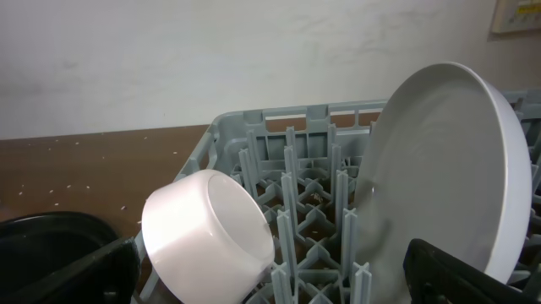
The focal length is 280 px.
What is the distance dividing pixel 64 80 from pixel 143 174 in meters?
0.370

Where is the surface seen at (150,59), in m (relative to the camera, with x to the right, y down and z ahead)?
(-0.262, -0.204, 0.605)

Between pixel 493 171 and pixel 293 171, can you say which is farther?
pixel 293 171

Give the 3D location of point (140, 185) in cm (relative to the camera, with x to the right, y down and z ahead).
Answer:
(-21.8, 5.8, 46.9)

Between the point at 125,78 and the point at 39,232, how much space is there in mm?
378

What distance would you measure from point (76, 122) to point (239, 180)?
0.553 meters

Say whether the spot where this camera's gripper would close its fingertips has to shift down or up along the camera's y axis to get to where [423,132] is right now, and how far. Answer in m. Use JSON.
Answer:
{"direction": "up", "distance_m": 0.050}

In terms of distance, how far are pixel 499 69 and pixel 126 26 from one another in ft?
2.516

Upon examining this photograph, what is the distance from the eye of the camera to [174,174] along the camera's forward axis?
48.5 cm

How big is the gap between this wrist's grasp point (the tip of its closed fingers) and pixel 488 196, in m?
0.116

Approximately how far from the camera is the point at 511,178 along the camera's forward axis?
4.74 inches

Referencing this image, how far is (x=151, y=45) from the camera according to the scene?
1.933 feet

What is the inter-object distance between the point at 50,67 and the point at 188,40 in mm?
352

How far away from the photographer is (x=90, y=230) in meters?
0.365

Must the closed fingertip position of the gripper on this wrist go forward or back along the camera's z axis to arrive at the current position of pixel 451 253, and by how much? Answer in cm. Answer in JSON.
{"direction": "forward", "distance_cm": 6.1}

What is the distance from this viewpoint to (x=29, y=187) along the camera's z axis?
0.511 m

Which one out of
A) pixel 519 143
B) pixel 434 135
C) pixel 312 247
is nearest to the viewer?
pixel 519 143

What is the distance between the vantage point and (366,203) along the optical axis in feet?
0.964

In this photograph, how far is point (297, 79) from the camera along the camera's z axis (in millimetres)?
592

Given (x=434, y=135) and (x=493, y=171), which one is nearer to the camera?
(x=493, y=171)

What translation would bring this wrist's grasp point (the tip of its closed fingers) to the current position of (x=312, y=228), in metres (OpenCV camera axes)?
(0.053, 0.057, 0.231)

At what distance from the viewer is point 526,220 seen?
0.122m

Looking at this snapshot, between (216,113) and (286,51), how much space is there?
215 mm

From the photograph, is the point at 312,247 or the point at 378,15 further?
the point at 378,15

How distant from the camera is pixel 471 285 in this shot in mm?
64

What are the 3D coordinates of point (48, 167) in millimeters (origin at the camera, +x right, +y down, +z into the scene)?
(-466, 34, 576)

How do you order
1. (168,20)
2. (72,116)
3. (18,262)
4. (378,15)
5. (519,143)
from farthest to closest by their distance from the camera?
1. (72,116)
2. (168,20)
3. (378,15)
4. (18,262)
5. (519,143)
